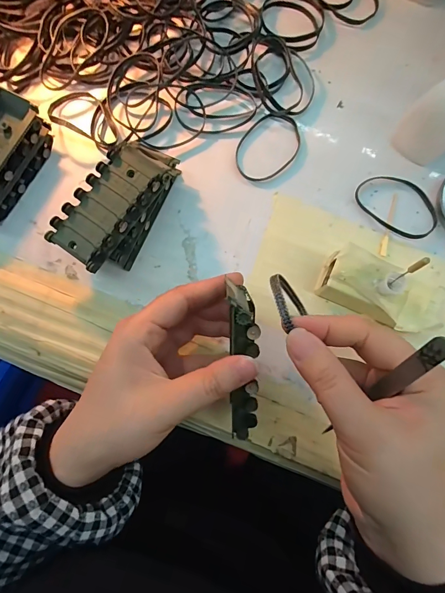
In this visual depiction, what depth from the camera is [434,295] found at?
0.251 metres

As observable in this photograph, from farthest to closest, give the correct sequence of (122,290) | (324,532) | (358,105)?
(358,105), (122,290), (324,532)

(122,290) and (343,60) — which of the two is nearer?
(122,290)

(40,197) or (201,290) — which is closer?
(201,290)

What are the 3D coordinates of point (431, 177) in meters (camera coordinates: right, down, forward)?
(0.181, -0.103, 0.304)

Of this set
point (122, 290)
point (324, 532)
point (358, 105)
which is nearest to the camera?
point (324, 532)

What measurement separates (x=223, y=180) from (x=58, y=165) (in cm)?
14.4

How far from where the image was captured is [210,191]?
0.300 meters

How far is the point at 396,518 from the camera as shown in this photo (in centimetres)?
16.0

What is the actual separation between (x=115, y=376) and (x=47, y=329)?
108 millimetres

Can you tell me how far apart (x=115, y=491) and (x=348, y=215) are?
0.271 m

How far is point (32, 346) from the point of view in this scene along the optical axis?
0.883 feet

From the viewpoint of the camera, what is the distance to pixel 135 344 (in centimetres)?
20.2

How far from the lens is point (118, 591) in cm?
36.6

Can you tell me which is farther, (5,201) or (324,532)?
(5,201)

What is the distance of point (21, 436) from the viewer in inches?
7.93

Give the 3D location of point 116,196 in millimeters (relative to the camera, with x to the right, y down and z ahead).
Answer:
(-76, -72, 251)

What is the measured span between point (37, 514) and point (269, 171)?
288mm

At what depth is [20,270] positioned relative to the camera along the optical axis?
0.930 feet

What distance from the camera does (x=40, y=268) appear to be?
0.286m

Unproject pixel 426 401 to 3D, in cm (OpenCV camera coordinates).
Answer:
(9.8, 5.1, 16.9)

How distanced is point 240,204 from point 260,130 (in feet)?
0.242

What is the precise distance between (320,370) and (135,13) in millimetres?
335
